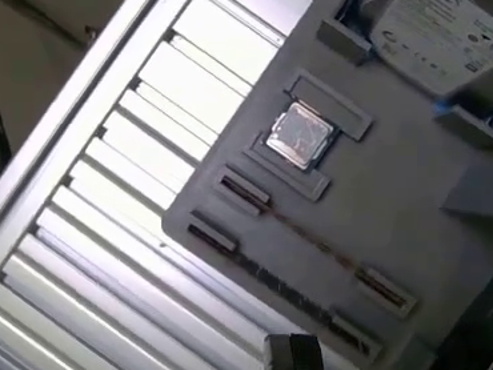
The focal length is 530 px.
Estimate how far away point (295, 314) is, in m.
0.343
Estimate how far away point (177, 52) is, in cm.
34.8
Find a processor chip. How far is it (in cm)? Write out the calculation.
Position in the image: (301, 135)
Endpoints: (277, 118), (322, 152)
Apparent size = sqrt((322 - 277)^2 + (152 - 118)^2) = 56 px
Physical size ≈ 3.5 cm
Distance = focal length * physical size / apparent size = 530 * 3.5 / 56 = 33.1 cm
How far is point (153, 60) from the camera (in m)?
0.348
